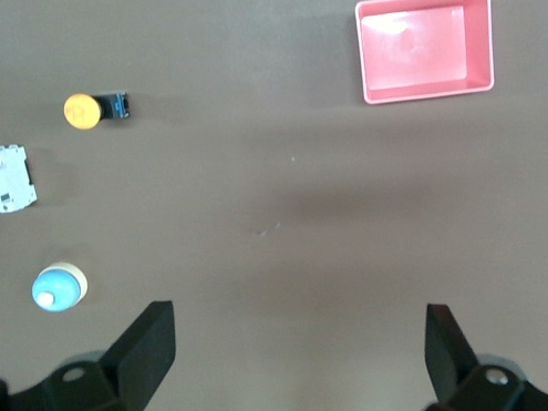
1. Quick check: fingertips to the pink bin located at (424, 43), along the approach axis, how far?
385 mm
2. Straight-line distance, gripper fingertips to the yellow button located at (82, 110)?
404 mm
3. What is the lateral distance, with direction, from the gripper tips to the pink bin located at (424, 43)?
right by 128 mm
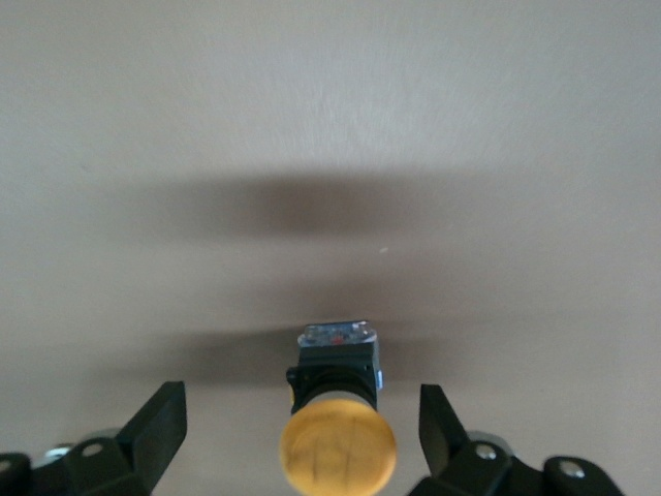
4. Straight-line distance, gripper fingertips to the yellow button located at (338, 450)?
39 mm
